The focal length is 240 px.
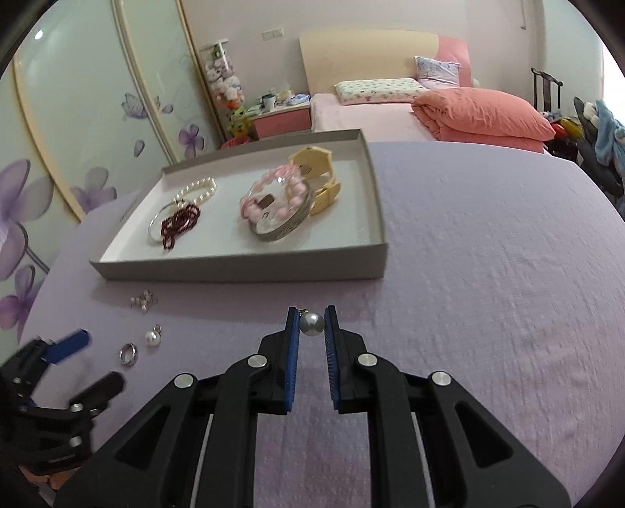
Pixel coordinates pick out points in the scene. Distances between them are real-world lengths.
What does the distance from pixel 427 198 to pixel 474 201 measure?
5.3 cm

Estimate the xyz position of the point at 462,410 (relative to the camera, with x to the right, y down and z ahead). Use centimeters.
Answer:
(4.7, 4.8, 5.2)

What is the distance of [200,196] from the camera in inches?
10.81

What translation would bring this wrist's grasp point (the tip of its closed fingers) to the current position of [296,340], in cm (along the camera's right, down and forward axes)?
(-0.8, -0.1, -3.5)

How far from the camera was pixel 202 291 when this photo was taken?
18.4 centimetres

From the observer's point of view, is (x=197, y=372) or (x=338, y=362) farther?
(x=197, y=372)

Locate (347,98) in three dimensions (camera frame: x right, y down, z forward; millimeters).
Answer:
(232, -1032, 1354)

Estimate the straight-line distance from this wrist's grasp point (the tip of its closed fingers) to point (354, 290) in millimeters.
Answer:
45

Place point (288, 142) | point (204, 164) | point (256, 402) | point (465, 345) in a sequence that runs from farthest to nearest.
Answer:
point (204, 164), point (288, 142), point (465, 345), point (256, 402)

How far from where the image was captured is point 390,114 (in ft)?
3.874

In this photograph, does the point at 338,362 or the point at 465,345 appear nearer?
the point at 338,362

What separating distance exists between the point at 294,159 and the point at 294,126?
1661mm

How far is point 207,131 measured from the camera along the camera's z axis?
170.2 cm

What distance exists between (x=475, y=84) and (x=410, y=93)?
925 mm

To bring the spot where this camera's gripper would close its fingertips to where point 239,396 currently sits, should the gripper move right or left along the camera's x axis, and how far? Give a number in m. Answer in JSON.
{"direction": "left", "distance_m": 0.023}

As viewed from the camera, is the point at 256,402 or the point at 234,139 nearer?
the point at 256,402

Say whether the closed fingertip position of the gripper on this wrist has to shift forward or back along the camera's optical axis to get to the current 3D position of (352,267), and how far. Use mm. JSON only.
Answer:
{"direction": "forward", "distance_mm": 26}

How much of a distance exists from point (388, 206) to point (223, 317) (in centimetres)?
17.2

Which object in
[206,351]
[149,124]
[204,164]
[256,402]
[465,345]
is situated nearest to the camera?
[256,402]

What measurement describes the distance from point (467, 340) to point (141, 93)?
65.95 inches

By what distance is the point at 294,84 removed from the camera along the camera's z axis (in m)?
1.667

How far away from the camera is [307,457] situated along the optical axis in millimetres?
95

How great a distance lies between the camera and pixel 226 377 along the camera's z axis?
0.067 metres

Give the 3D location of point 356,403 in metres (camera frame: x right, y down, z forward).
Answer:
(0.014, 0.048, 0.065)

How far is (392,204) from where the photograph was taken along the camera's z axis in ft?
0.707

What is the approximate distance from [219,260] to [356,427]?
137 mm

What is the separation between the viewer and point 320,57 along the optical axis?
1.437 meters
